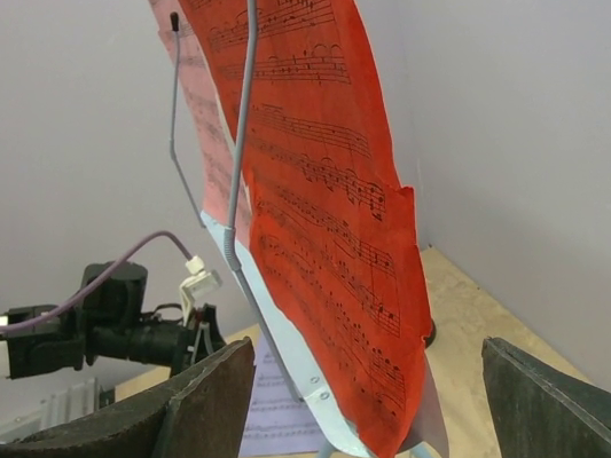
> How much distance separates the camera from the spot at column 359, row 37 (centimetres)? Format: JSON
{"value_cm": 11.6}
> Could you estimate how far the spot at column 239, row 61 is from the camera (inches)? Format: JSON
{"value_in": 9.4}
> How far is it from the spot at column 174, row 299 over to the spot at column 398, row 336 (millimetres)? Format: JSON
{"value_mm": 889}
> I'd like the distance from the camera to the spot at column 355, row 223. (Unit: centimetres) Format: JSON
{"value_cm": 16.5}
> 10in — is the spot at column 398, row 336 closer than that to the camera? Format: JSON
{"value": true}
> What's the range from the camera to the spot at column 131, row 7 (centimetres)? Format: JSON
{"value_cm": 77.5}
